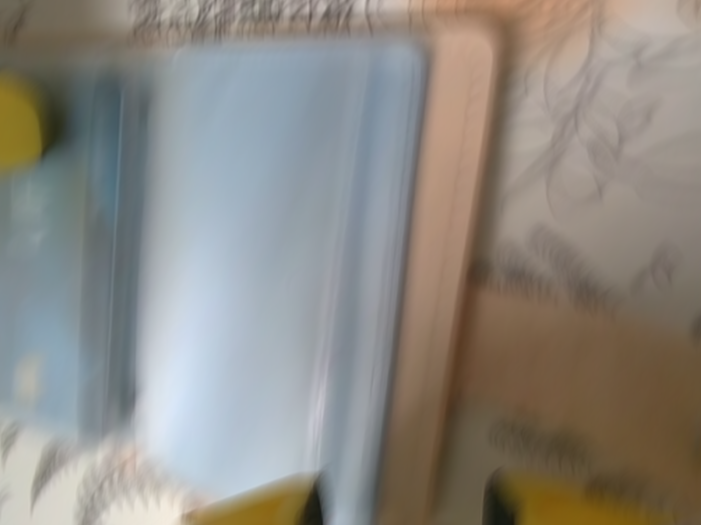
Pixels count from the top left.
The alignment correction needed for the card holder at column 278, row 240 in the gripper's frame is two centimetres left and four centimetres up.
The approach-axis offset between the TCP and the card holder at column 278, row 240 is three centimetres.
